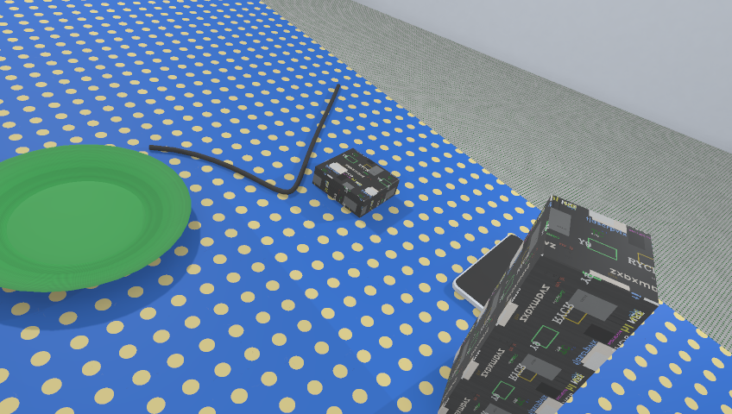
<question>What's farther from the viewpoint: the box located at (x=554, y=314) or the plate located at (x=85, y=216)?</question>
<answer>the plate</answer>
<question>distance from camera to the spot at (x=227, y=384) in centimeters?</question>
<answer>41.3cm</answer>
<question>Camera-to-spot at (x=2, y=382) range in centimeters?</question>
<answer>37.6cm</answer>
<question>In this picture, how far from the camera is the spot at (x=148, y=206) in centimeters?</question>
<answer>53.9cm</answer>
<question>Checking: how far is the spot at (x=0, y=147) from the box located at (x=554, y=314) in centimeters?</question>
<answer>61.6cm</answer>
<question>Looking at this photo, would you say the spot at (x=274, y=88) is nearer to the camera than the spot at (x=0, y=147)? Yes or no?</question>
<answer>no</answer>
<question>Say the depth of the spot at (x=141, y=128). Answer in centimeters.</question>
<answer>64.9cm</answer>
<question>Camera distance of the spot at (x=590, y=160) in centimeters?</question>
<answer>247.9cm</answer>
